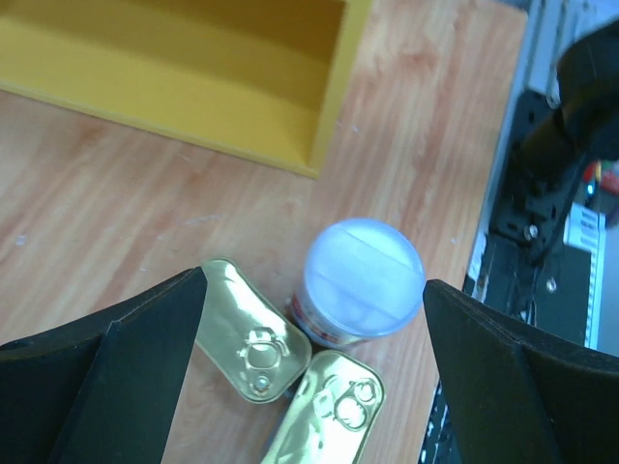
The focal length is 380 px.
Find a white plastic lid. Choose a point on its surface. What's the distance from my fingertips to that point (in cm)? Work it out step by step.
Where the fingertips would meet: pixel (313, 282), depth ≈ 14.9 cm
White plastic lid: pixel (364, 268), depth ≈ 20.2 cm
Forward = object depth − fingertip depth = 20.2 − 14.9 = 5.3 cm
Right of the fingertips ≈ 2.7 cm
Down from the fingertips ≈ -0.1 cm
Total distance = √(forward² + right² + down²) = √(5.3² + 2.7² + (-0.1)²) = 5.9 cm
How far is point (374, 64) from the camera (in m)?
0.423
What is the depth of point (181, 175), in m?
0.338
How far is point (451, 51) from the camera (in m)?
0.449
